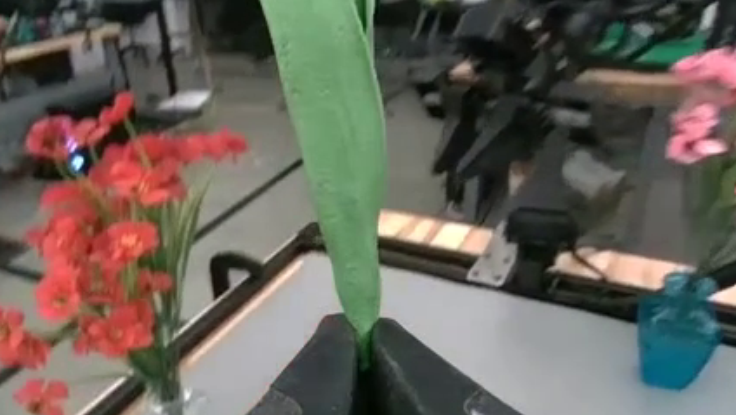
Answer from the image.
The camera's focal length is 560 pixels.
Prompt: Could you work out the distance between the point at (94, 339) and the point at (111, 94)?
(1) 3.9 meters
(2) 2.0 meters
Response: 1

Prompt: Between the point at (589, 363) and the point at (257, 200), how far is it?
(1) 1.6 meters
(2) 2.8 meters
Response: 2

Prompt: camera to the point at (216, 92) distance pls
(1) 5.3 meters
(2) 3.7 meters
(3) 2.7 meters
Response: 1

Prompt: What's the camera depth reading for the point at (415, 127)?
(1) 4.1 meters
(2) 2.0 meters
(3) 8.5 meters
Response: 1

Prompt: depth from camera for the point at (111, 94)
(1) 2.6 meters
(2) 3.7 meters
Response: 2

